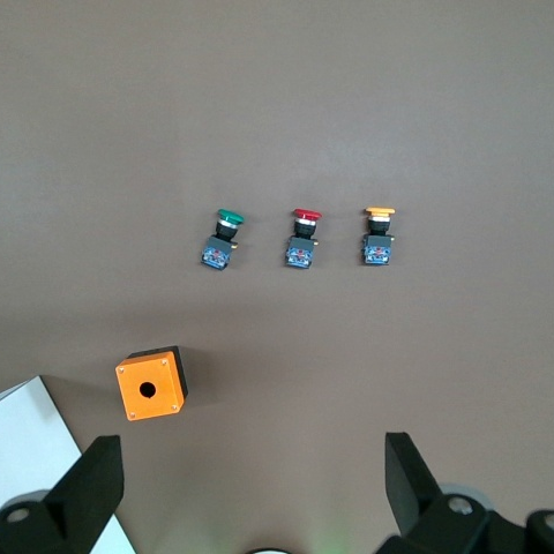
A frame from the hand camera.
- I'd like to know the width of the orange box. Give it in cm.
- Looks like 8.5 cm.
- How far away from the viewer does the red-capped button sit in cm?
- 61.0 cm.
